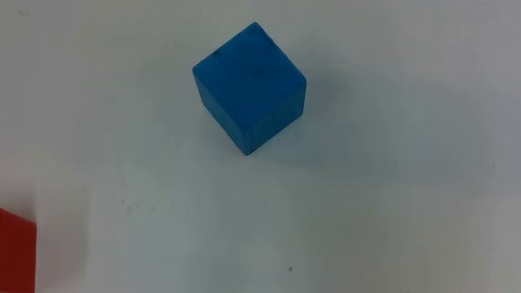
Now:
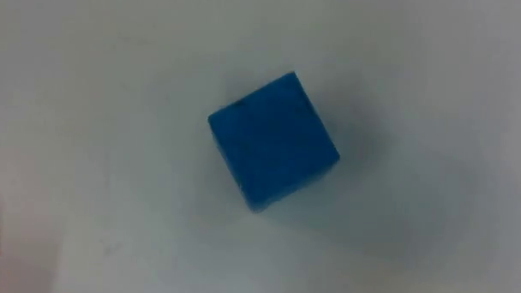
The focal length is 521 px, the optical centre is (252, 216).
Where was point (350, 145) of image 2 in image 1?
[318, 88]
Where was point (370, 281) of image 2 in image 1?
[358, 194]
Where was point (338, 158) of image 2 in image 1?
[304, 80]
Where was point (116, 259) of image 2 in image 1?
[136, 215]
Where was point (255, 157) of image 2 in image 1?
[236, 91]
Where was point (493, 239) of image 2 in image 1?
[456, 141]
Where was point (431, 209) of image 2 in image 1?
[398, 126]
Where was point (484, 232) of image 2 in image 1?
[447, 137]
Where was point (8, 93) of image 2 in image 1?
[28, 100]
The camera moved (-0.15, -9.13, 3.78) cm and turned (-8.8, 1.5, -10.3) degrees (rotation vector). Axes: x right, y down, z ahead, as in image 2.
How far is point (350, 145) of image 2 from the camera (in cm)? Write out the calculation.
In image 1: (318, 88)
Lens distortion: small
Without the rotation = (318, 88) rotated by (8.8, -1.5, 10.3) degrees = (337, 14)
Parallax in y = 14 - 145 = -131 px
Pixels from centre = 14 - 216 = -202 px
Depth = (focal length * move down - pixels from centre * move ahead) / parallax = (521 * (-9.13) - (-202) * 3.78) / (-131) = (-4756.73 - (-763.56)) / (-131) = -3993.17 / (-131) = 30.5 cm
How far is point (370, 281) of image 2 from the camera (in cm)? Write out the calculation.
In image 1: (358, 194)
Lens distortion: small
Without the rotation = (358, 194) rotated by (8.8, -1.5, 10.3) degrees = (355, 132)
Parallax in y = 132 - 281 = -149 px
Pixels from centre = 132 - 216 = -84 px
Depth = (focal length * move down - pixels from centre * move ahead) / parallax = (521 * (-9.13) - (-84) * 3.78) / (-149) = (-4756.73 - (-317.52)) / (-149) = -4439.21 / (-149) = 29.8 cm
